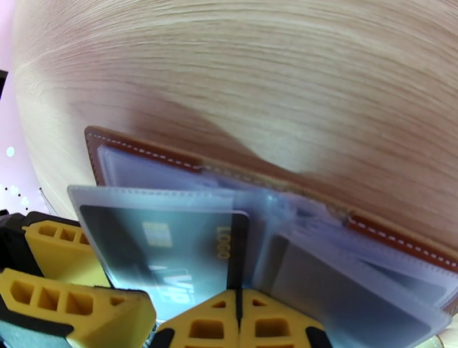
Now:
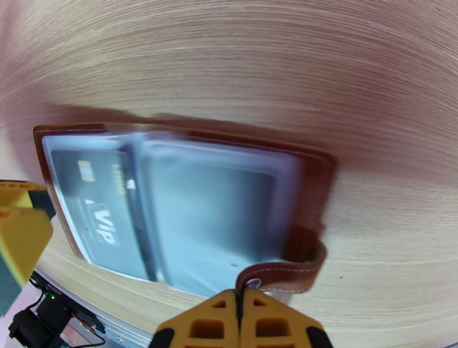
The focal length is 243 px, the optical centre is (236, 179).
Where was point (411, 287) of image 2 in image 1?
out of view
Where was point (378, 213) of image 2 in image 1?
out of view
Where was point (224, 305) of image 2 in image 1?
on the gripper
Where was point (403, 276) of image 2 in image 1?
out of view
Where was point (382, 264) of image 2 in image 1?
out of view
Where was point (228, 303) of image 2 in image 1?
on the gripper
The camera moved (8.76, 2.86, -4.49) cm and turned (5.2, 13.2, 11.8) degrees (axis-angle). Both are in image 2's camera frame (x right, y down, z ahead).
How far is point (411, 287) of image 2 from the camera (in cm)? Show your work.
Match in image 1: out of view, so can't triangulate
Estimated depth ≈ 10.8 cm
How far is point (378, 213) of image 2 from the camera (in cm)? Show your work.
Match in image 1: out of view, so can't triangulate
Estimated depth ≈ 9.1 cm
